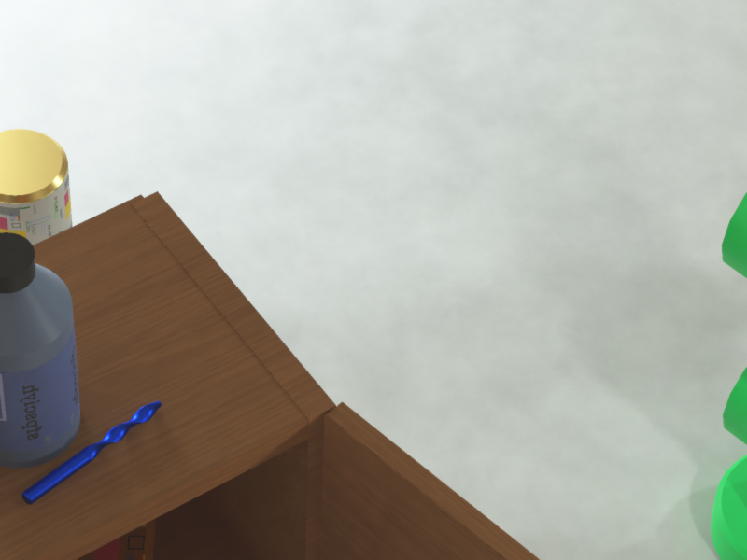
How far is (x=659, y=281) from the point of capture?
2.313 metres

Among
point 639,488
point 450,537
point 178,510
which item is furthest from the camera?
point 639,488

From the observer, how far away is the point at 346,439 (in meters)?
1.651

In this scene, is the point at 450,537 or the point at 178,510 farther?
the point at 178,510

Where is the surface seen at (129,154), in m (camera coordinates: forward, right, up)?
(2.380, -0.192, 0.099)

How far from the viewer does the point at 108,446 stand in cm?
163.6

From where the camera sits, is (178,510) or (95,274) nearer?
(95,274)

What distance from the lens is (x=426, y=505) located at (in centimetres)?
162.6

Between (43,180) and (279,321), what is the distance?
0.210 metres

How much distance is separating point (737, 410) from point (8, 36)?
741mm

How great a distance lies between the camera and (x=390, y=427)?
2.214m

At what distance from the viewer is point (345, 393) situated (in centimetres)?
223.4

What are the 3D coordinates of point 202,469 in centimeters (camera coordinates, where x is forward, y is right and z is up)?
(162.8, -9.2, -10.2)

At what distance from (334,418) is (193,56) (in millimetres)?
849

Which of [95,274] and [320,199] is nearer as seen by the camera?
[95,274]

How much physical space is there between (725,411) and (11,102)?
680mm

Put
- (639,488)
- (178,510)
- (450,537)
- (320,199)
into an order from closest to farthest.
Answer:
(450,537) < (178,510) < (639,488) < (320,199)

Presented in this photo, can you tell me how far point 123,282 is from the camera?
171.1 cm

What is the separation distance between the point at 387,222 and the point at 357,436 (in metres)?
0.710

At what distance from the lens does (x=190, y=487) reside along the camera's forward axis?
5.340 feet

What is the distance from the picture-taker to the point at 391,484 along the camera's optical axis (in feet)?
5.389

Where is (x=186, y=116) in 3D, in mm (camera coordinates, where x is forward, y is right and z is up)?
(2409, -149, 131)

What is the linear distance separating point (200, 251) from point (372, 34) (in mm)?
777
